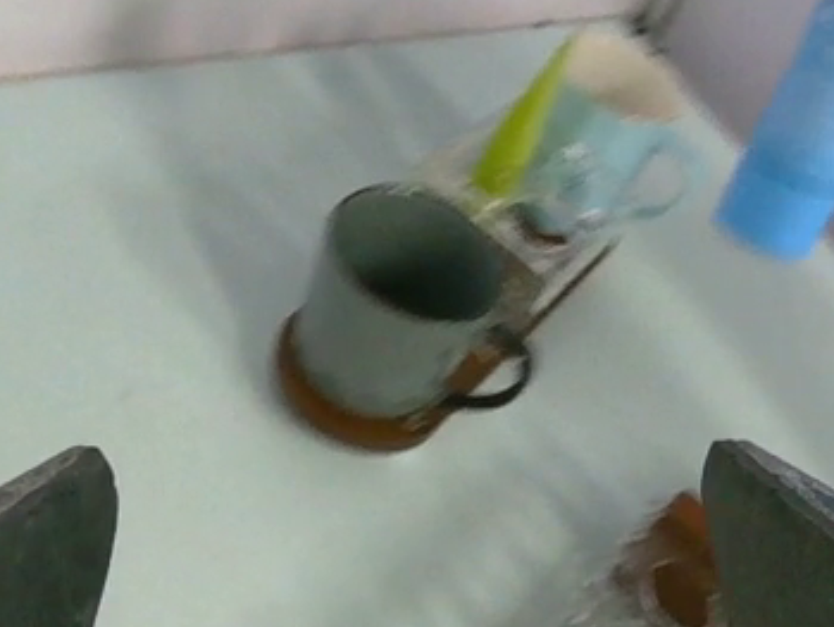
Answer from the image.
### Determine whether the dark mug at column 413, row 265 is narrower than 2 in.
No

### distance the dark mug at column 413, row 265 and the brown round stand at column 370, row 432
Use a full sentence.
The 3D distance between the dark mug at column 413, row 265 and the brown round stand at column 370, row 432 comes to 3.6 in.

